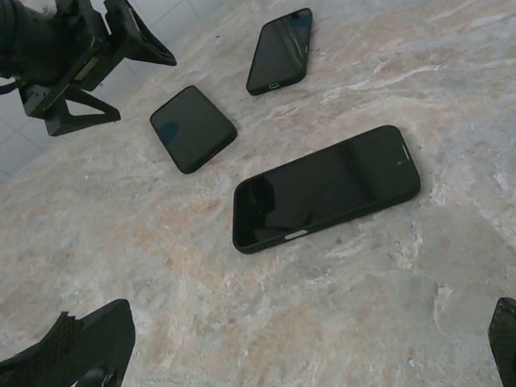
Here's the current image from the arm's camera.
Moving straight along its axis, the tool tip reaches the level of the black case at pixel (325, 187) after 186 mm.
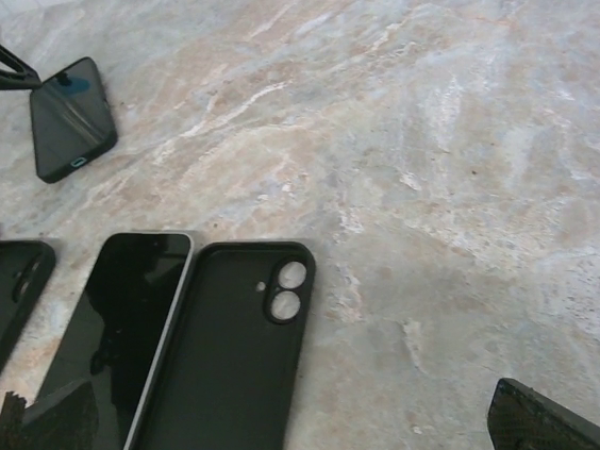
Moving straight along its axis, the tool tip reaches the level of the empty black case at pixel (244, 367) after 88 mm.
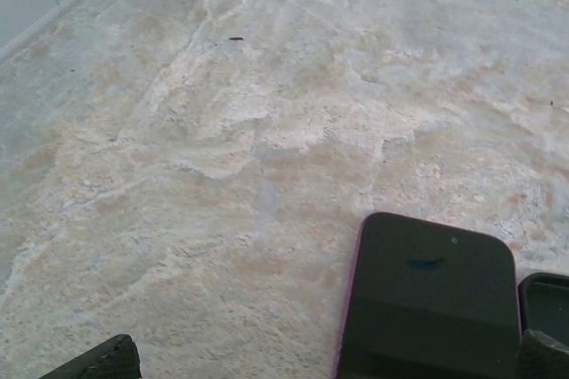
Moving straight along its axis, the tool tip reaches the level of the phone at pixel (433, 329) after 47 mm.
